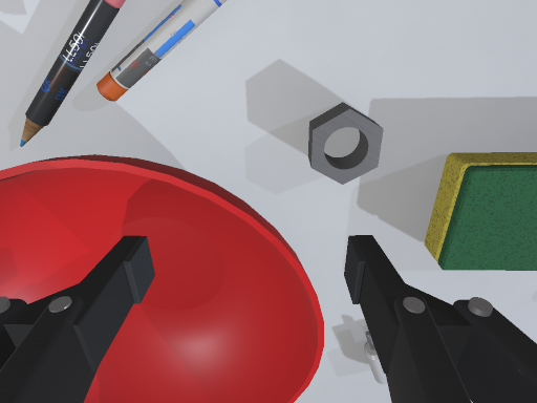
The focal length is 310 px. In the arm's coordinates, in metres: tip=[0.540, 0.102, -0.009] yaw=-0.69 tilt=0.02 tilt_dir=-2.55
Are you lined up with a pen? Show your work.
Pen: at (155, 46)
Where the gripper would land: (253, 217)
Error right in the picture ≈ -0.043 m
Error up in the picture ≈ 0.063 m
Picture right, in the arm's axes = (cos(yaw), sin(yaw)) = (cos(-0.69), sin(-0.69)) = (0.771, -0.637)
Picture up, in the arm's axes = (-sin(yaw), cos(yaw)) = (0.637, 0.771)
Move = error right · picture right + error up · picture up = -0.043 · (0.771, -0.637) + 0.063 · (0.637, 0.771) = (0.007, 0.076) m
New position = tip + move = (0.540, 0.102) + (0.007, 0.076) = (0.547, 0.178) m
Length of the move = √(0.007² + 0.076²) = 0.076 m
Lined up (within 0.02 m)? 0.076 ≥ 0.02, so no
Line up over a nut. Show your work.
Nut: at (358, 156)
Where the gripper would land: (253, 217)
Error right in the picture ≈ 0.050 m
Error up in the picture ≈ 0.013 m
Picture right, in the arm's axes = (cos(yaw), sin(yaw)) = (cos(-0.69), sin(-0.69)) = (0.771, -0.637)
Picture up, in the arm's axes = (-sin(yaw), cos(yaw)) = (0.637, 0.771)
Move = error right · picture right + error up · picture up = 0.050 · (0.771, -0.637) + 0.013 · (0.637, 0.771) = (0.047, -0.022) m
New position = tip + move = (0.540, 0.102) + (0.047, -0.022) = (0.587, 0.080) m
Length of the move = √(0.047² + (-0.022)²) = 0.052 m
Lined up before the move (within 0.02 m)? 0.052 ≥ 0.02, so no
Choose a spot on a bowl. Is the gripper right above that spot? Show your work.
Bowl: at (199, 294)
Where the gripper would land: (253, 217)
Error right in the picture ≈ -0.042 m
Error up in the picture ≈ -0.086 m
Picture right, in the arm's axes = (cos(yaw), sin(yaw)) = (cos(-0.69), sin(-0.69)) = (0.771, -0.637)
Picture up, in the arm's axes = (-sin(yaw), cos(yaw)) = (0.637, 0.771)
Move = error right · picture right + error up · picture up = -0.042 · (0.771, -0.637) + (-0.086) · (0.637, 0.771) = (-0.087, -0.040) m
New position = tip + move = (0.540, 0.102) + (-0.087, -0.040) = (0.453, 0.062) m
Length of the move = √((-0.087)² + (-0.040)²) = 0.096 m
Lined up (within 0.02 m)? 0.096 ≥ 0.02, so no
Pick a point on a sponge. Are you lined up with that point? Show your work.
Sponge: at (486, 213)
Where the gripper would land: (253, 217)
Error right in the picture ≈ 0.112 m
Error up in the picture ≈ -0.011 m
Picture right, in the arm's axes = (cos(yaw), sin(yaw)) = (cos(-0.69), sin(-0.69)) = (0.771, -0.637)
Picture up, in the arm's axes = (-sin(yaw), cos(yaw)) = (0.637, 0.771)
Move = error right · picture right + error up · picture up = 0.112 · (0.771, -0.637) + (-0.011) · (0.637, 0.771) = (0.079, -0.080) m
New position = tip + move = (0.540, 0.102) + (0.079, -0.080) = (0.619, 0.022) m
Length of the move = √(0.079² + (-0.080)²) = 0.112 m
Lined up (within 0.02 m)? 0.112 ≥ 0.02, so no
